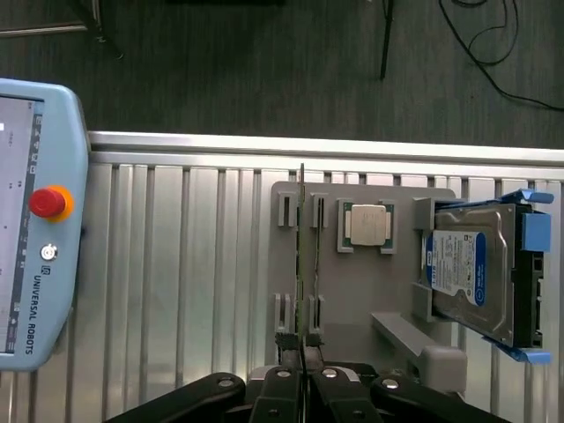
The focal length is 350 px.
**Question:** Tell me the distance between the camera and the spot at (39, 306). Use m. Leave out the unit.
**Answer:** 0.35

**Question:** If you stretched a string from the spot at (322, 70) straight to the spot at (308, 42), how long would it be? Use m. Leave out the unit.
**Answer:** 0.12

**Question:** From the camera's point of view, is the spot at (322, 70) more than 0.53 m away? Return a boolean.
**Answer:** True

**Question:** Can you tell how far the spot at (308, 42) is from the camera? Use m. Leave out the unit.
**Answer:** 1.26

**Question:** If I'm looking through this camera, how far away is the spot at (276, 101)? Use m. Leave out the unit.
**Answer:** 1.24

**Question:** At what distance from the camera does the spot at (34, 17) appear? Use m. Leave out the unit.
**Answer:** 1.23

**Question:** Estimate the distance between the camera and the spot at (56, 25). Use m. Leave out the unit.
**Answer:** 1.09

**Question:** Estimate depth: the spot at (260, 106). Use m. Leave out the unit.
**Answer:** 1.24

